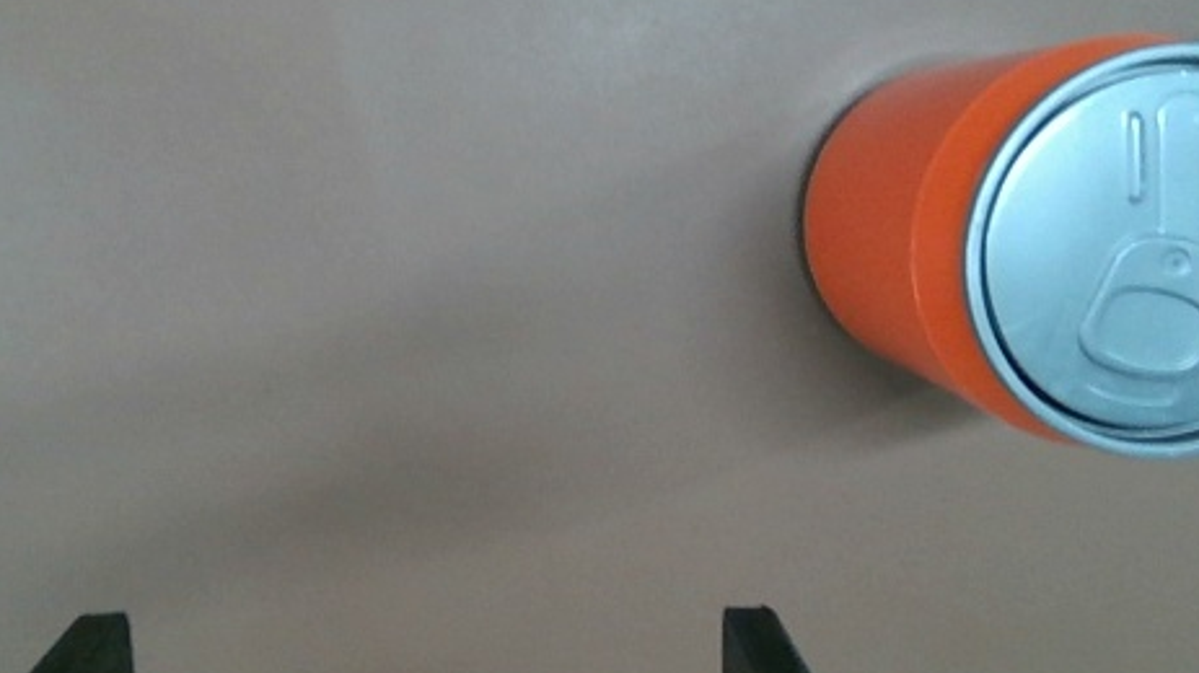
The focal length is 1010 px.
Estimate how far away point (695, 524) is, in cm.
62.6
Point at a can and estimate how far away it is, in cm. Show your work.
Pixel: (1068, 231)
Edges: (1060, 47), (1060, 438)
Span in the image = 438 - 47 = 391 px
Actual span ~ 16.1 cm
Distance = focal length * actual span / span in the image = 1010 * 16.1 / 391 = 41.6 cm
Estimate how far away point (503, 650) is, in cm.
64.1
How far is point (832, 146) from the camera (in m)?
0.561
